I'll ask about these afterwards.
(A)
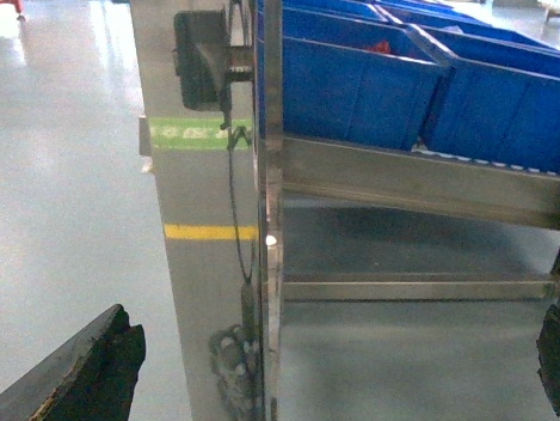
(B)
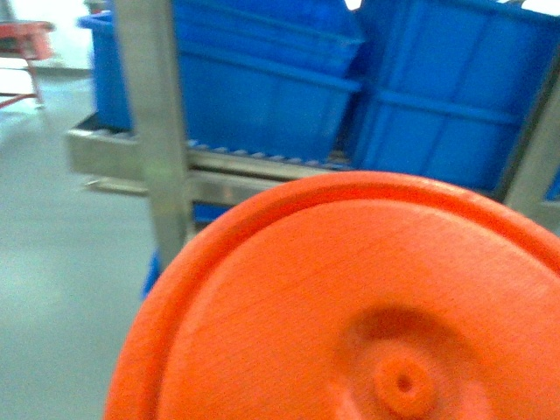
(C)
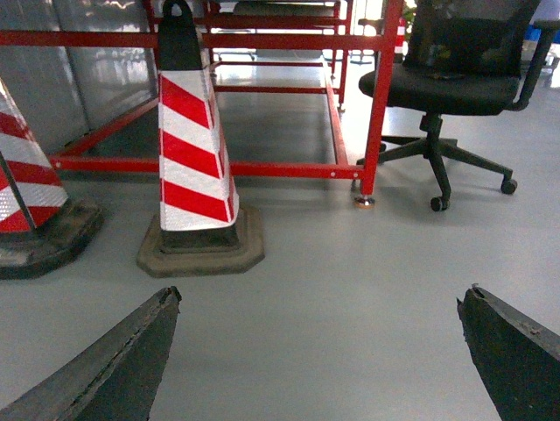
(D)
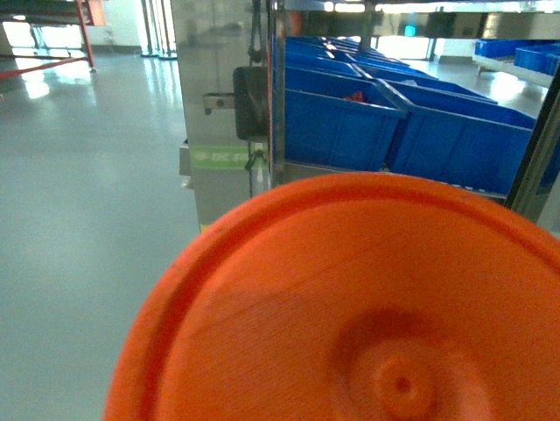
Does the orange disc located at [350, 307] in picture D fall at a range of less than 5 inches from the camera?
yep
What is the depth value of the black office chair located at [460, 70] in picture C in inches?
approx. 54.9 inches
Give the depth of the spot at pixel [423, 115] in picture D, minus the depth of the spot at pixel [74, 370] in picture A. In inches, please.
28.5 inches
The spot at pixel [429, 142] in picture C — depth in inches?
approx. 55.9 inches
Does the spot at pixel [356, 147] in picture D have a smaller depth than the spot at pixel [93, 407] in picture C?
nope
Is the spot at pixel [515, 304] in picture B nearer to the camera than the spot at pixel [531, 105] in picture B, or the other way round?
the spot at pixel [515, 304] in picture B
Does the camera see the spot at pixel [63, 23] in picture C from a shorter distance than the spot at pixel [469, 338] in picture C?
nope
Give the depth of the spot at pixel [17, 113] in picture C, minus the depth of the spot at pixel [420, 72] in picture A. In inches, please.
6.0 inches
